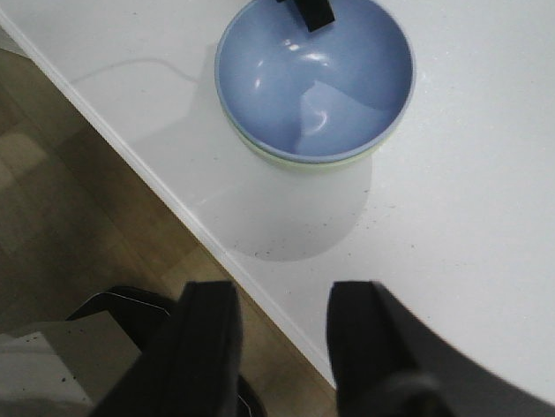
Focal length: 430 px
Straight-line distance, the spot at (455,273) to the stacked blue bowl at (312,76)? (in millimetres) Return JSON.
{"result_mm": 189}
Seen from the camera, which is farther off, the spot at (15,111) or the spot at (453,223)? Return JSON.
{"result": "spot at (15,111)"}
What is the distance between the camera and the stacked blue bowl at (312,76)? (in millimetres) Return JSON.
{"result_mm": 355}
